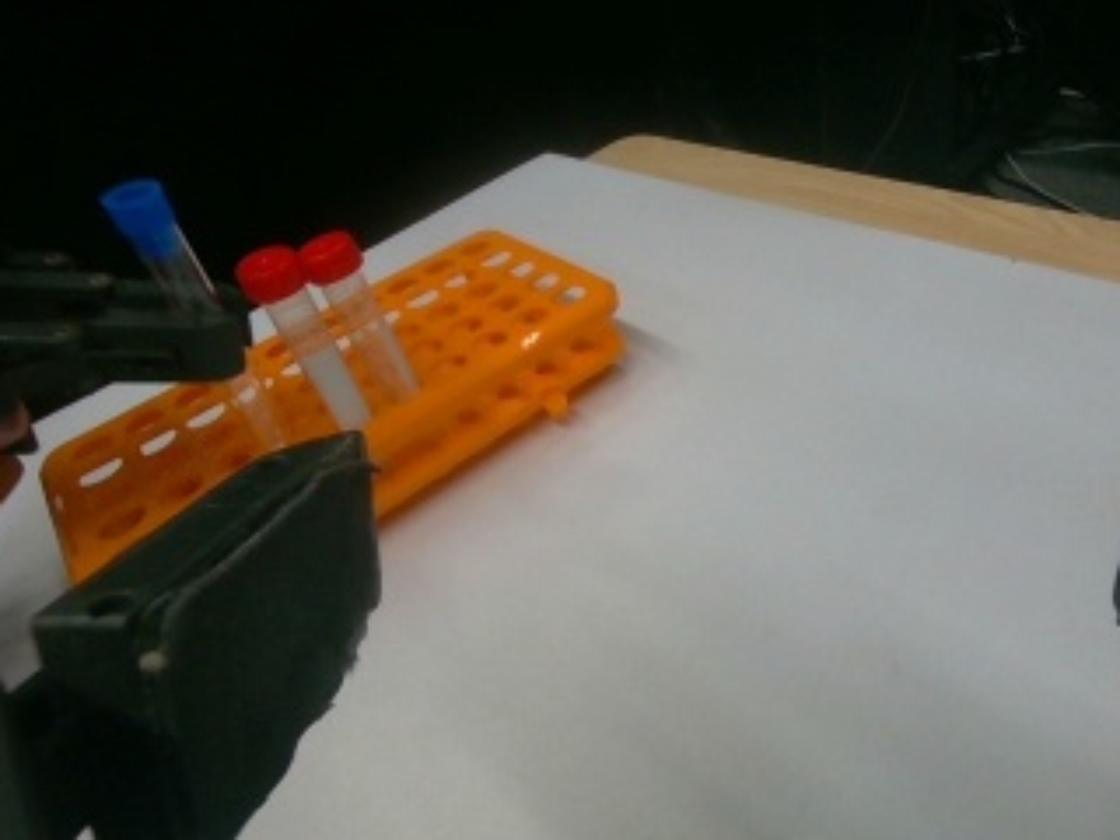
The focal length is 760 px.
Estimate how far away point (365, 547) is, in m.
0.084
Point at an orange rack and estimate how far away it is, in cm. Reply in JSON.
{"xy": [502, 313], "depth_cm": 35.9}
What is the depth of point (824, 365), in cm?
36.3
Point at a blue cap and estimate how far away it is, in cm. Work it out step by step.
Pixel: (134, 201)
Edges: (126, 184), (162, 256)
Size in the image = sqrt((162 - 126)**2 + (256 - 184)**2) = 80 px
True size ~ 2.5 cm
Distance from the camera = focal length * true size / size in the image = 760 * 2.5 / 80 = 23.8 cm
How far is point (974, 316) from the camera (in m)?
0.372
